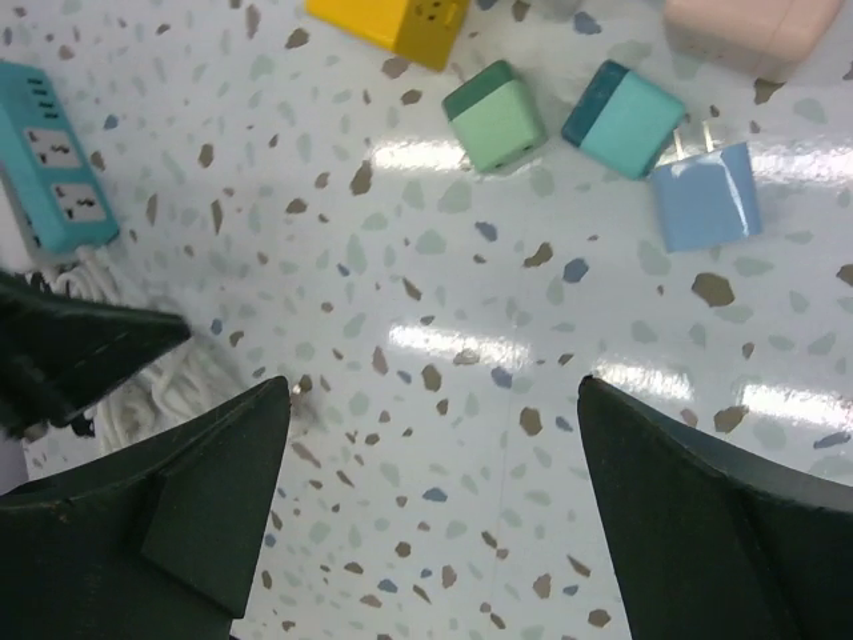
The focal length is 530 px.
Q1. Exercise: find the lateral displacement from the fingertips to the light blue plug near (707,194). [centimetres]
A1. Right 12.4 centimetres

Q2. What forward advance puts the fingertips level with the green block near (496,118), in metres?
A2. 0.174 metres

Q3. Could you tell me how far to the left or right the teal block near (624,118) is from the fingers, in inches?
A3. Right 3.5 inches

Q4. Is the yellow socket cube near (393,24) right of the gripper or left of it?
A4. Left

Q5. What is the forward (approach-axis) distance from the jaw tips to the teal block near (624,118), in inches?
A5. 5.9 inches

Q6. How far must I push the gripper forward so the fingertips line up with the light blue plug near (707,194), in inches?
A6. 4.6 inches

